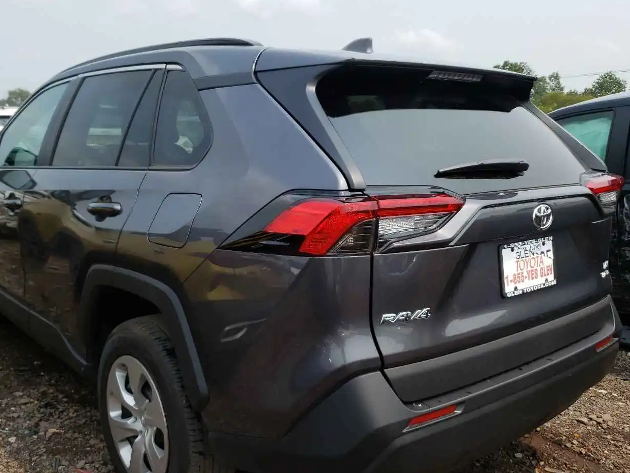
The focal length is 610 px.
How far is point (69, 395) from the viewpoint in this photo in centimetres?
344

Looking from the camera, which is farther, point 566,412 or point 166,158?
point 566,412

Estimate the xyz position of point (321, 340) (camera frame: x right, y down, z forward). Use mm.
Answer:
(17, 288, 1676)

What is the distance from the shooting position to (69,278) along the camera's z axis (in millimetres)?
2728

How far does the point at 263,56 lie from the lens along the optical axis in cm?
208

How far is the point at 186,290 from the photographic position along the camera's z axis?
1986 mm

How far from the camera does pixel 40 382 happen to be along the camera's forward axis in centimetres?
361

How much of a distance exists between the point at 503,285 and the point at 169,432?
1.24m

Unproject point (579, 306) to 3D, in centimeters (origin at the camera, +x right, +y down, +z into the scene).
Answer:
(99, 26, 231)

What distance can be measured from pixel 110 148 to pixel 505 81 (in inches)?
66.1

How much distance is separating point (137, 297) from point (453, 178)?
1321 mm

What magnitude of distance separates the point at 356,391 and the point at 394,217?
0.50 meters

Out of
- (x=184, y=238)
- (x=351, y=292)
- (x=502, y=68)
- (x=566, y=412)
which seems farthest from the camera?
(x=566, y=412)

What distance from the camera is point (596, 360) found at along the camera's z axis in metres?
2.33

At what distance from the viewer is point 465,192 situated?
191cm

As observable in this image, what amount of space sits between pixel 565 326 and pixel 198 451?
1378 mm

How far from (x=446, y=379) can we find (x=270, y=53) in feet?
3.96

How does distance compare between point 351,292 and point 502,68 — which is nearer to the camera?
point 351,292

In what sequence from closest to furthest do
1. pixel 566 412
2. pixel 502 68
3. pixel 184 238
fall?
pixel 184 238 → pixel 502 68 → pixel 566 412

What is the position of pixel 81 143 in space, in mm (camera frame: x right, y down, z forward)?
(-1127, -448, 2900)

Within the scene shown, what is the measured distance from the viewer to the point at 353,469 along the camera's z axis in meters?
1.70

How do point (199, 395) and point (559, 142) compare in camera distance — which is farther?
point (559, 142)

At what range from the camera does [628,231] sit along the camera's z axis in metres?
3.94
